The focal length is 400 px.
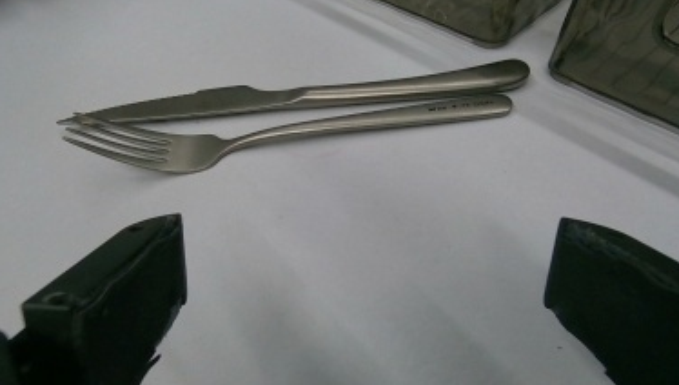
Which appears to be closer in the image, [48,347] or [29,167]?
[48,347]

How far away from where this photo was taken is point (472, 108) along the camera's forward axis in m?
0.18

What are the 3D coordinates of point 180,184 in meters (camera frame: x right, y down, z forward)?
(-0.070, -0.004, 0.170)

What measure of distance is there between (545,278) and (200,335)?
0.12 meters

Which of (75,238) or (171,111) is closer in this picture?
(75,238)

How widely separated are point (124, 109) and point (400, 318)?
17.1cm

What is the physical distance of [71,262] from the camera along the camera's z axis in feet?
0.49

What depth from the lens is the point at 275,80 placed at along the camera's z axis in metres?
0.21

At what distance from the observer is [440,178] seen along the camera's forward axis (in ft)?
0.52

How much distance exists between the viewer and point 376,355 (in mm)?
120

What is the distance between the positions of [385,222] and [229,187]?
0.222 ft

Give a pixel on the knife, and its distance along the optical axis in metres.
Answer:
[304, 95], 0.191 metres

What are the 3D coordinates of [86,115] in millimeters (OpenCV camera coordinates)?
(-133, -41, 202)

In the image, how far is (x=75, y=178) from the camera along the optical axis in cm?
17.9

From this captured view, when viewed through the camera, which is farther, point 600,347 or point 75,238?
point 75,238

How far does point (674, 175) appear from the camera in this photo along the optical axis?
0.15 meters

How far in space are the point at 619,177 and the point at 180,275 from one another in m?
0.16

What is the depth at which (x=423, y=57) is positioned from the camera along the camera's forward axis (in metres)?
0.21
